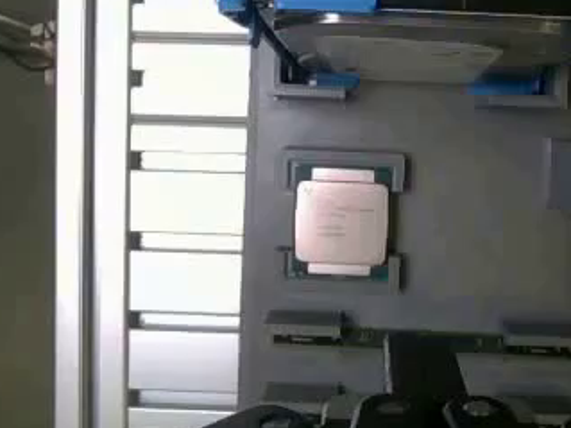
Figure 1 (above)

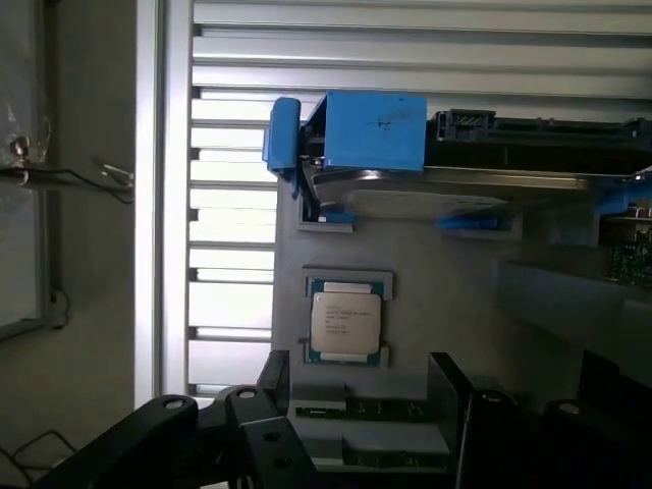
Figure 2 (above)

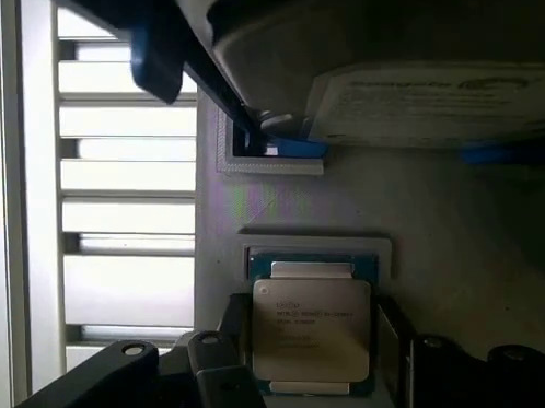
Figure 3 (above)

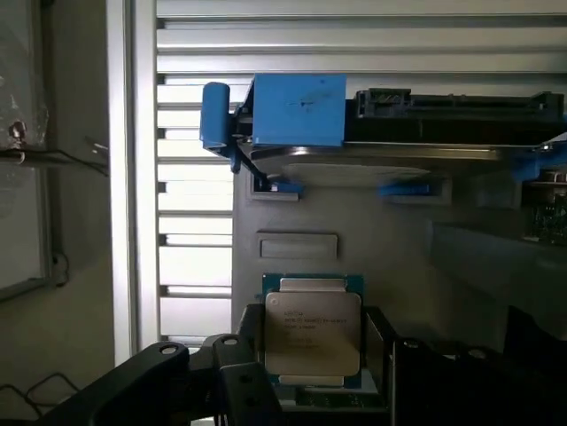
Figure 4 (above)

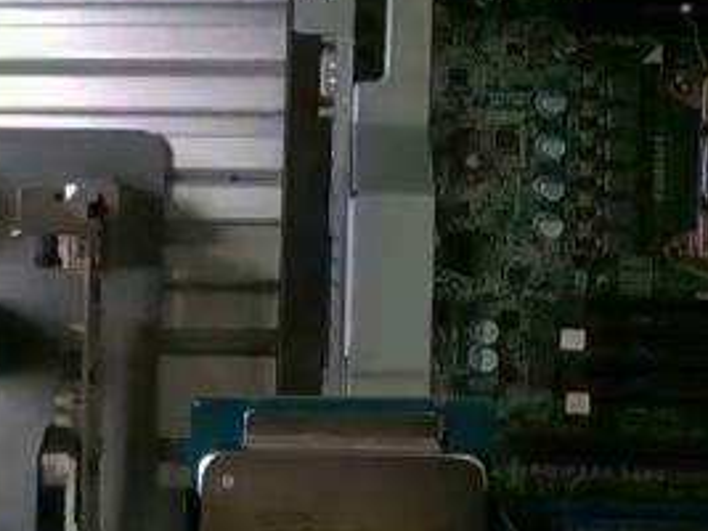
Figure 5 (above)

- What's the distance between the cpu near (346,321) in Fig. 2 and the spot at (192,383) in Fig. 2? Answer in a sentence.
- That's roughly 0.12 m.
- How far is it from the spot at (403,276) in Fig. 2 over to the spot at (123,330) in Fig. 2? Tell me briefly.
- About 1.07 m, straight-line.
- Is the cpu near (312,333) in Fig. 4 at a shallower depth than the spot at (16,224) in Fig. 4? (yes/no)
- Yes.
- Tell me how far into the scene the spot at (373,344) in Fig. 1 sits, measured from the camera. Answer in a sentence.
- It's about 0.33 m away.
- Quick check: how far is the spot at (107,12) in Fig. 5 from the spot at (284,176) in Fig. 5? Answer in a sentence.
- That's roughly 0.09 m.
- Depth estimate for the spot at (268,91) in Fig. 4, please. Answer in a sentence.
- The depth is 0.10 m.
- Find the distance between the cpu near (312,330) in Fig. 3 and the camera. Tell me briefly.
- About 0.15 m from the camera.
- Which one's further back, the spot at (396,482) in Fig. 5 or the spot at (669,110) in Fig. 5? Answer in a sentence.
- The spot at (669,110) in Fig. 5 is the farther one.
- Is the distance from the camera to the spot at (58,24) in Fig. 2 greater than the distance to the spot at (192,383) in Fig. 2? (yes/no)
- Yes.
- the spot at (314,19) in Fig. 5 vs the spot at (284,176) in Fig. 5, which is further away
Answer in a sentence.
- The spot at (284,176) in Fig. 5 is further.
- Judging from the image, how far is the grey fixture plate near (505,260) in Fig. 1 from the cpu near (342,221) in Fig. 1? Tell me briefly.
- 0.08 m
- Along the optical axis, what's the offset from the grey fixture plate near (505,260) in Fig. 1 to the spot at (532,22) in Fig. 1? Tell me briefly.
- Looks like -0.15 m.
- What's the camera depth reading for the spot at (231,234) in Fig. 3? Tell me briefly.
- Approximately 0.17 m.
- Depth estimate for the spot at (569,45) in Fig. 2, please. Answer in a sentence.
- I'd estimate 0.26 m.
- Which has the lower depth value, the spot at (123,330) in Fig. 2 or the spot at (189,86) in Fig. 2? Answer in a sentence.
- The spot at (189,86) in Fig. 2 is closest.
